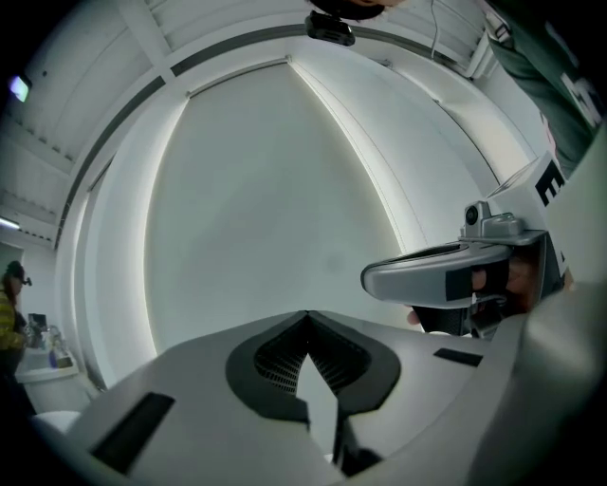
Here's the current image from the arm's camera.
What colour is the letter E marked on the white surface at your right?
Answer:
Black
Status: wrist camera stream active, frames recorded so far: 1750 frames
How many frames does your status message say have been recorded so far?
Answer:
The status message says 1750 frames have been recorded so far.
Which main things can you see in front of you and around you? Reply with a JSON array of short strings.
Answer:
["pale wall panels", "light strips", "grey gripper device with a small camera on top", "hand holding the device", "person at the far left", "white ceiling with beams"]
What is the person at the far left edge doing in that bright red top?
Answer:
The top on the person at the far left is yellow and dark, not bright red.
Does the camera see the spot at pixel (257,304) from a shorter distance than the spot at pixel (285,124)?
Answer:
Yes.
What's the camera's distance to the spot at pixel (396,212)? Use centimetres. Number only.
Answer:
30.0
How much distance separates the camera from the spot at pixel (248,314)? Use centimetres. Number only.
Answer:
29.6
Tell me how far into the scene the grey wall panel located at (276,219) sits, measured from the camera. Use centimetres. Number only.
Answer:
33.6
